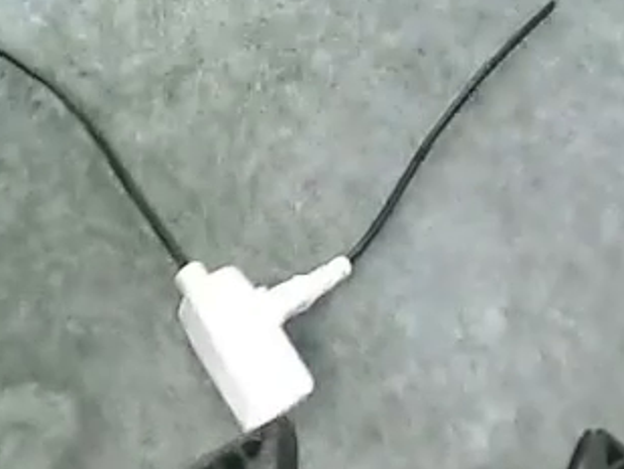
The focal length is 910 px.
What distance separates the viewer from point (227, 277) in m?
0.305

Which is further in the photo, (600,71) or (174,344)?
(600,71)

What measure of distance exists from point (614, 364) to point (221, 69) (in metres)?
0.183

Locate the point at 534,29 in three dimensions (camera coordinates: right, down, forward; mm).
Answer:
(88, -81, 363)

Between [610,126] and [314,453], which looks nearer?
[314,453]

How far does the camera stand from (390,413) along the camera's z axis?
0.319 meters

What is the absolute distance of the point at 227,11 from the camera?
0.346 m

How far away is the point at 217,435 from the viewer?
309 mm

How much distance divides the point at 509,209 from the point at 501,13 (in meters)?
0.079

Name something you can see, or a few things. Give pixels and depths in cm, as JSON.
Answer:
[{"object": "gray mat", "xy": [620, 128], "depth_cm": 35.8}, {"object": "small white plug", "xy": [309, 286], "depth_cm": 31.6}, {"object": "white socket block", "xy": [241, 352], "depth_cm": 29.1}]

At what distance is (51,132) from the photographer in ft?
1.071

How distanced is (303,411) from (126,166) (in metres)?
0.106

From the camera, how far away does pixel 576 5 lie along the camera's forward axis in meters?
0.368

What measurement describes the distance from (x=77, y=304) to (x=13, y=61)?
0.289ft

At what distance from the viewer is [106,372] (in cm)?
30.9

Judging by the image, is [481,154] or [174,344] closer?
[174,344]

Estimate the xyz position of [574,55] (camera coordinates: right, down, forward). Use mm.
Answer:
(104, -71, 363)

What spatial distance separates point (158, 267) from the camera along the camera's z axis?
320 mm
